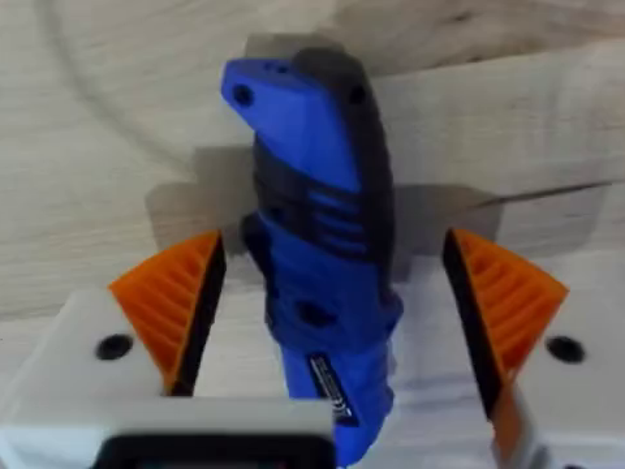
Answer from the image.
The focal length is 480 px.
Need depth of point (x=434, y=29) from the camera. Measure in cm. 15.7
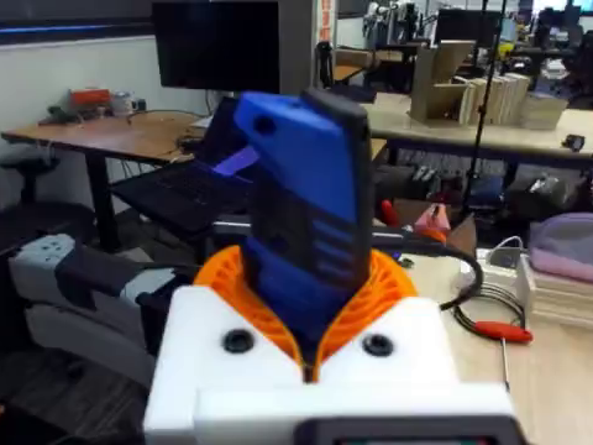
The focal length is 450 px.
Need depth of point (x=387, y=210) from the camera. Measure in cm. 108.5
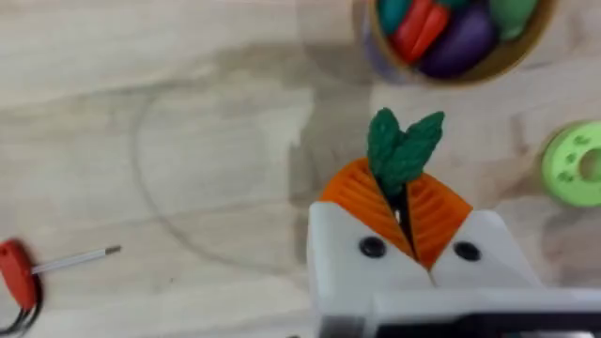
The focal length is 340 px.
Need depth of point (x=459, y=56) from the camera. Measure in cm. 30.7
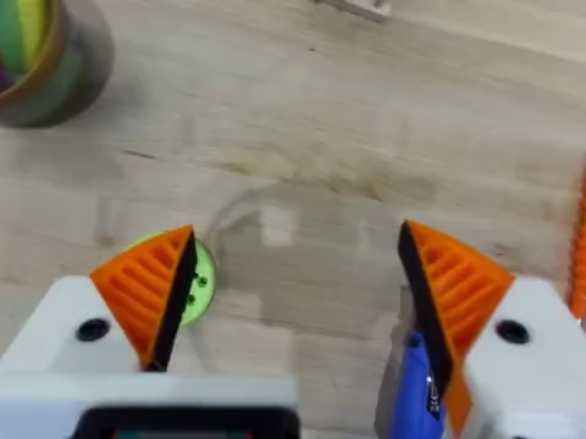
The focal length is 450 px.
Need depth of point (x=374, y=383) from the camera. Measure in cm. 43.1
